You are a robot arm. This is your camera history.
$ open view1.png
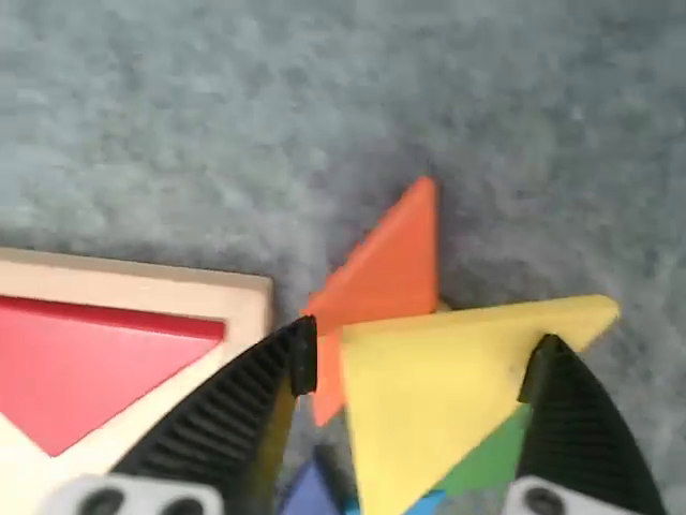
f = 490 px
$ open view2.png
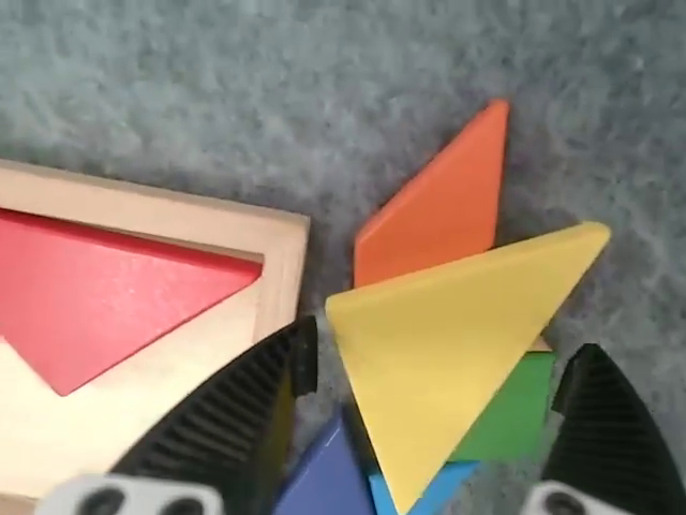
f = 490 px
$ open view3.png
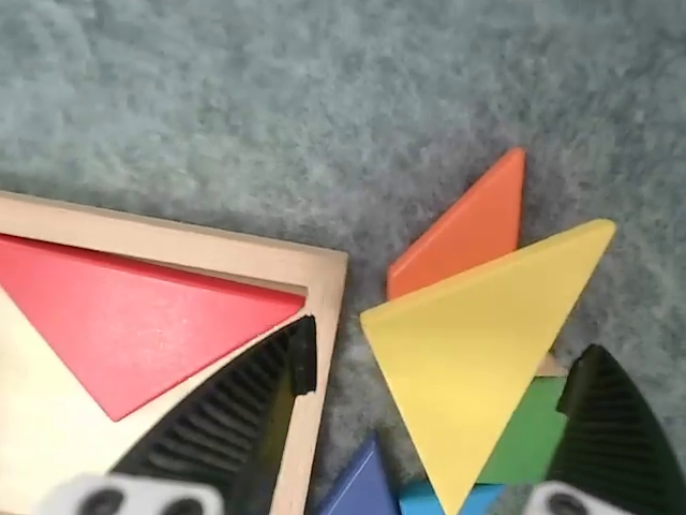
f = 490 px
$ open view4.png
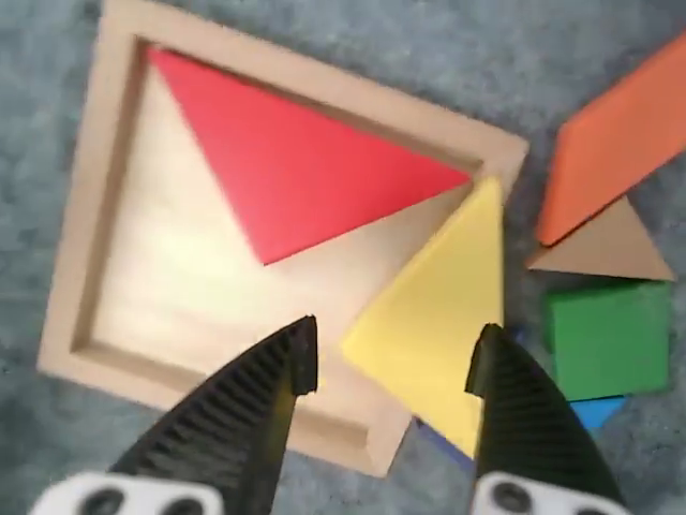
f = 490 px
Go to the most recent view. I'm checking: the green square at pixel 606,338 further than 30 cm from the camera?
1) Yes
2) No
2
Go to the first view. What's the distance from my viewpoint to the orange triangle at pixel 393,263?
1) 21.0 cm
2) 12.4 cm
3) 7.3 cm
2
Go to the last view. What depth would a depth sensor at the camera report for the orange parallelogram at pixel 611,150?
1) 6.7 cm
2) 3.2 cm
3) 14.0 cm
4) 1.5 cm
3
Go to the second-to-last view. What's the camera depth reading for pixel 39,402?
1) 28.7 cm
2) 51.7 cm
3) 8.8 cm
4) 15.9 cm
4
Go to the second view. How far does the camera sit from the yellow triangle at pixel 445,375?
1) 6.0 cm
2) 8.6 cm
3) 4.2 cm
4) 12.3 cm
4
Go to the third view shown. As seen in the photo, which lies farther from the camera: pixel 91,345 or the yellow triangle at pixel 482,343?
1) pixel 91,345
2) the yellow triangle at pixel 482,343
1
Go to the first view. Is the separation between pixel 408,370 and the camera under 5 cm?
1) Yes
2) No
2
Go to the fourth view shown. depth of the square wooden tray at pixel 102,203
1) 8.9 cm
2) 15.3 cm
2
